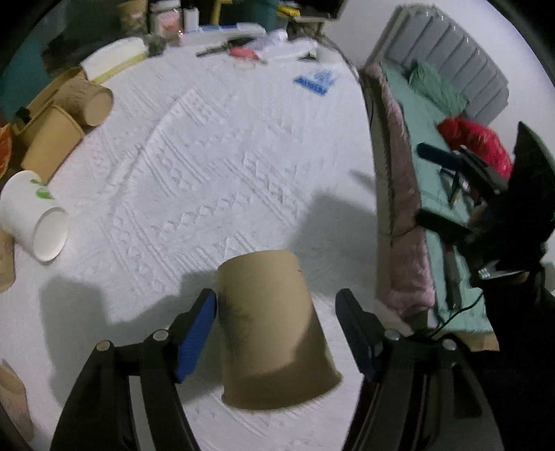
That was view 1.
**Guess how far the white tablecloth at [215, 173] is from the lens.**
Close to 7.4 inches.

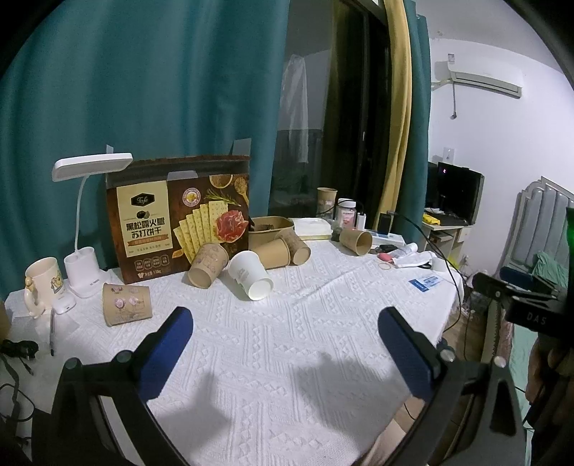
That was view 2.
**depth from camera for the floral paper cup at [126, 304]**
10.9 inches.

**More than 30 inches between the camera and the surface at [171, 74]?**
no

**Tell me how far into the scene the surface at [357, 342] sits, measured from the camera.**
12.6 inches.

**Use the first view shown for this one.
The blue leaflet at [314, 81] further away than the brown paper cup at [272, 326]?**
yes

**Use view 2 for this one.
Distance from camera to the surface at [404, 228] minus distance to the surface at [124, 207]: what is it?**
29.8 inches farther.

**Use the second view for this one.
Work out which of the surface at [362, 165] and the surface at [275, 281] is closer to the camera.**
The surface at [275, 281] is closest.

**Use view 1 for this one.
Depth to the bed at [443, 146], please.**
Around 35.3 inches.

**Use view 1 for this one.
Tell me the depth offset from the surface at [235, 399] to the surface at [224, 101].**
It's 5.7 inches farther away.

